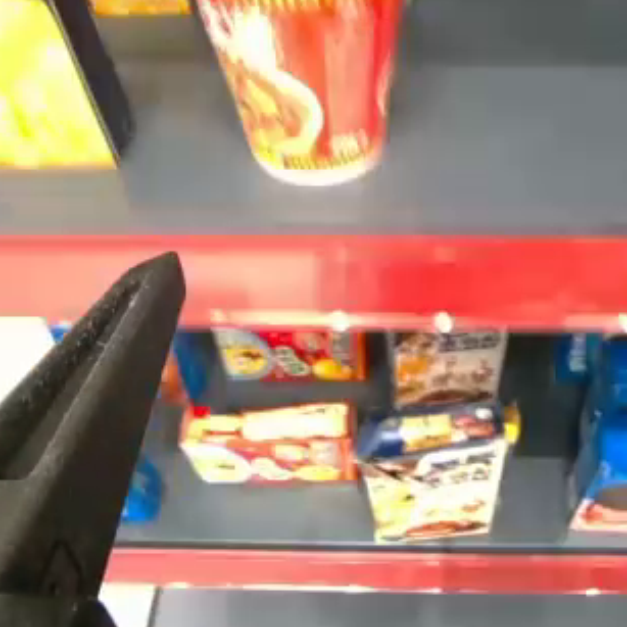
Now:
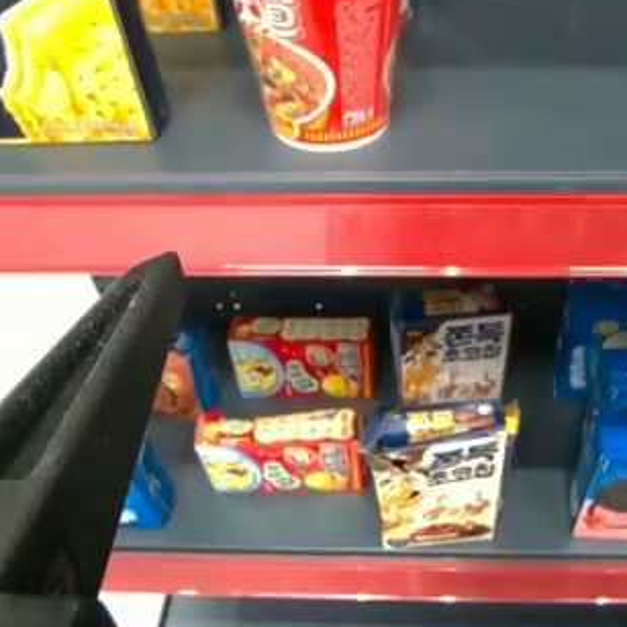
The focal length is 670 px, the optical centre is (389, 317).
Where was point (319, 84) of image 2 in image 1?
[304, 112]
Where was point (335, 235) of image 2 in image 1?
[329, 281]
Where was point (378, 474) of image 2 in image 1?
[371, 480]
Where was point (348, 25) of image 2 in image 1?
[335, 49]
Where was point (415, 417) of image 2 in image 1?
[410, 422]
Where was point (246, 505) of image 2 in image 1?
[236, 495]
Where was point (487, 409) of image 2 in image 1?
[485, 413]
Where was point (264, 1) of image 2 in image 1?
[237, 20]
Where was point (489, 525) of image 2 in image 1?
[485, 521]
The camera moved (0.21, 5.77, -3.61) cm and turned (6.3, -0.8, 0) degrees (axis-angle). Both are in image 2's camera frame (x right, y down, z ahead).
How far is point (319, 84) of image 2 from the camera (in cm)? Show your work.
In image 1: (304, 112)
Lens distortion: small
Without the rotation = (304, 112) rotated by (-6.3, 0.8, 0) degrees = (316, 191)
Parallax in y = 191 − 84 = 107 px
Pixels from centre = 191 − 317 = -126 px
Depth = (focal length × move down − pixels from centre × move ahead) ÷ parallax = (670 × 5.77 − (-126) × (-3.61)) ÷ 107 = (3865.9 − 454.86) ÷ 107 = 3411.04 ÷ 107 = 31.9 cm
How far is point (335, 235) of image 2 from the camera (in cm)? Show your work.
In image 1: (329, 281)
Lens distortion: small
Without the rotation = (329, 281) rotated by (-6.3, 0.8, 0) degrees = (338, 355)
Parallax in y = 355 − 235 = 120 px
Pixels from centre = 355 − 317 = 38 px
Depth = (focal length × move down − pixels from centre × move ahead) ÷ parallax = (670 × 5.77 − 38 × (-3.61)) ÷ 120 = (3865.9 − (-137.18)) ÷ 120 = 4003.08 ÷ 120 = 33.4 cm
